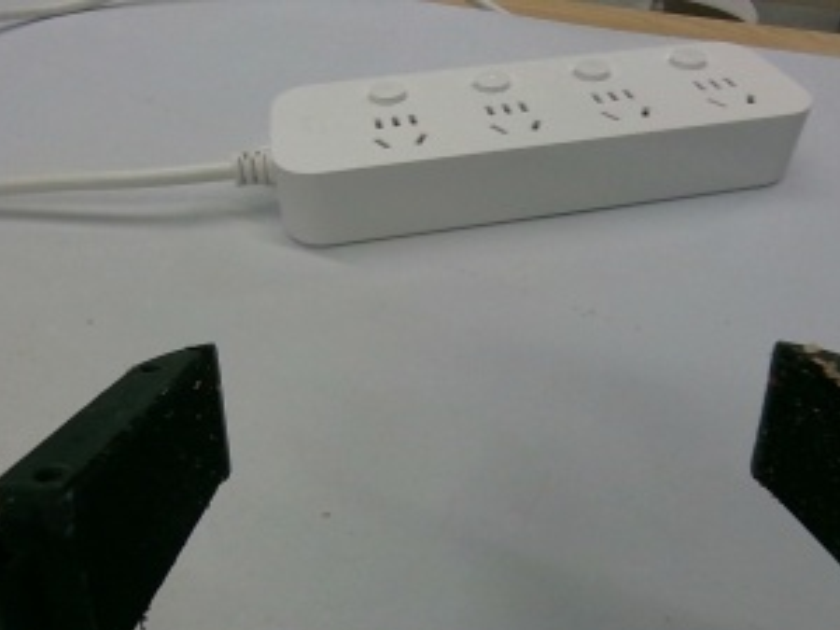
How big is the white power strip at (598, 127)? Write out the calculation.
Physical size ≈ 21.5 cm
Edge pixels: (236, 177), (810, 98)
Apparent size = √((810 - 236)² + (177 - 98)²) = 579 px
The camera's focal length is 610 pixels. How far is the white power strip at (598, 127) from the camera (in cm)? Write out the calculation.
Distance from the camera = focal length × physical size / apparent size = 610 × 21.5 / 579 = 22.7 cm
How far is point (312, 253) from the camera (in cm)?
21.9
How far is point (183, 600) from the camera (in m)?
0.135
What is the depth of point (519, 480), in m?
0.154
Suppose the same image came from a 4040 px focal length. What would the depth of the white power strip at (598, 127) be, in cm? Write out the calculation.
Distance from the camera = focal length × physical size / apparent size = 4040 × 21.5 / 579 = 150.0 cm
